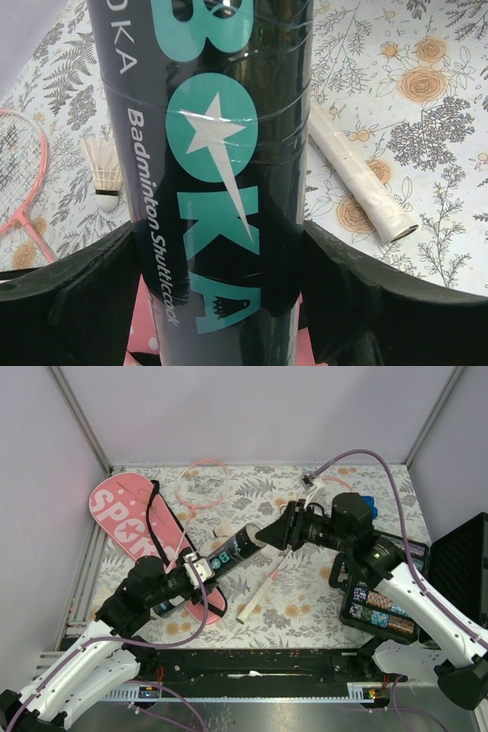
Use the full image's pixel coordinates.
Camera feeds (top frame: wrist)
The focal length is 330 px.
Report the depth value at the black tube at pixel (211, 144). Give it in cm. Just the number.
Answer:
8.5
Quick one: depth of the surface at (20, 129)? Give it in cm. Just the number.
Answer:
49.4
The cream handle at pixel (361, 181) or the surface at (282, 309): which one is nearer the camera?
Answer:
surface at (282, 309)
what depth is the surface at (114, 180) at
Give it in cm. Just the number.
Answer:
37.6
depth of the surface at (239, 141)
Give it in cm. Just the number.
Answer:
8.6
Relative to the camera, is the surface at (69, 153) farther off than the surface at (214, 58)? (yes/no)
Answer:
yes
